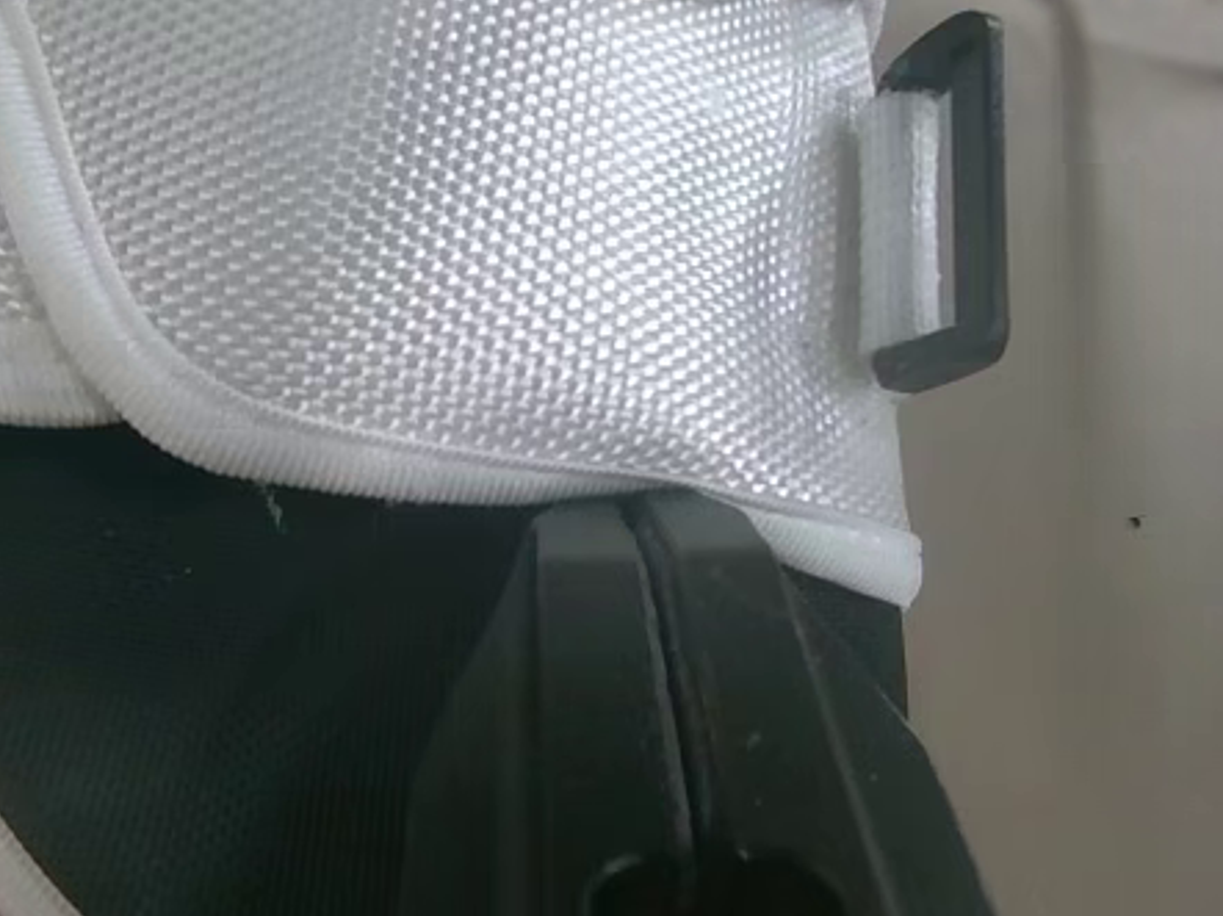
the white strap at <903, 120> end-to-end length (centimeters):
2.5
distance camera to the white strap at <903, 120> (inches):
4.2
